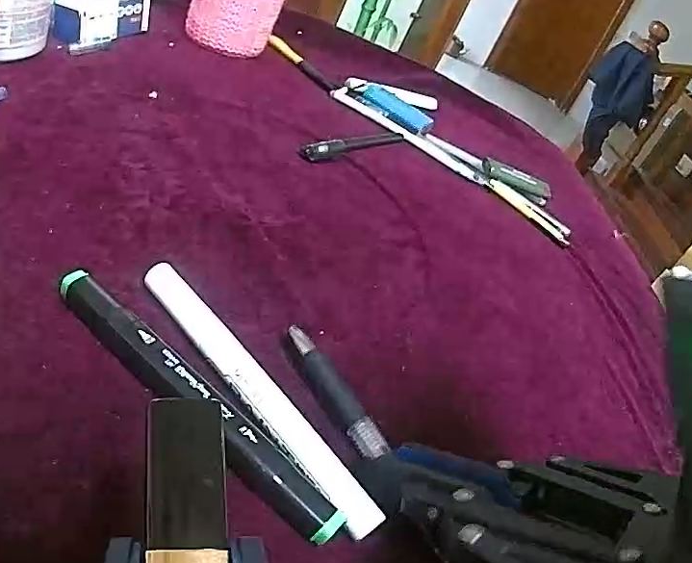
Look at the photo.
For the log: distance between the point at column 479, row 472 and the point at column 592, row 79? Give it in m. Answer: 3.385 metres
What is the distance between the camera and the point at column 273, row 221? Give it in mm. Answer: 333 millimetres
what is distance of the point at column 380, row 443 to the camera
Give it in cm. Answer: 23.2 centimetres
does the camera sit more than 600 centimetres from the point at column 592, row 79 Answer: no
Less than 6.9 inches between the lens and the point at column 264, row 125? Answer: no
